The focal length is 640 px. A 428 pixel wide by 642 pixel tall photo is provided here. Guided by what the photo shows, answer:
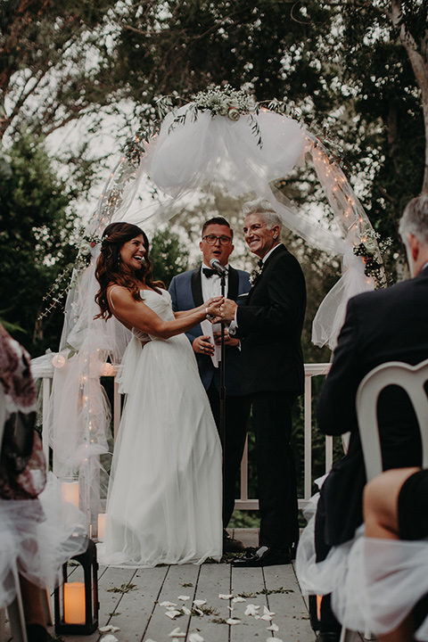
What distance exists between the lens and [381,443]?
161 cm

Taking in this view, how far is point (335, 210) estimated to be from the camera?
12.3ft

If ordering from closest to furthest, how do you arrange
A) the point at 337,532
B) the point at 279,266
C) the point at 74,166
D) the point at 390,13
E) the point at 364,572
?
1. the point at 364,572
2. the point at 337,532
3. the point at 279,266
4. the point at 390,13
5. the point at 74,166

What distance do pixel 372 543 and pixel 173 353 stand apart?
2.16 m

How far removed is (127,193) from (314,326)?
4.39ft

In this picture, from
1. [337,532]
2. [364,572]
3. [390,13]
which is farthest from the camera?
[390,13]

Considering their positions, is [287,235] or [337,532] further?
[287,235]

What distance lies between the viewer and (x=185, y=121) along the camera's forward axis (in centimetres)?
364

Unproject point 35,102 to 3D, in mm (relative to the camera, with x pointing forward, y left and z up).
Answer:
(9383, 2605, 3189)

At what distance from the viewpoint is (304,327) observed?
1138cm

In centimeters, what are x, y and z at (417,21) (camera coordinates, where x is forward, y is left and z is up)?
(592, -187, 275)

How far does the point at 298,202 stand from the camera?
29.2ft

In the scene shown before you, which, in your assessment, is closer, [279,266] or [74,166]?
[279,266]

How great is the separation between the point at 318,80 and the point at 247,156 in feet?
15.5

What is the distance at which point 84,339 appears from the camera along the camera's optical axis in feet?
12.0

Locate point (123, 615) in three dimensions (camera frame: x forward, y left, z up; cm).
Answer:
(244, 34, -112)

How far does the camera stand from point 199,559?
3188 millimetres

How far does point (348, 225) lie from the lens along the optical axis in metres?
3.72

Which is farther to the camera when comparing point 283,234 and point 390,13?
point 283,234

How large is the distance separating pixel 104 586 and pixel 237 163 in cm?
232

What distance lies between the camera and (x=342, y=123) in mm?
8352

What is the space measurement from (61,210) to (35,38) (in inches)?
133

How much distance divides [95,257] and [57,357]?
62 cm
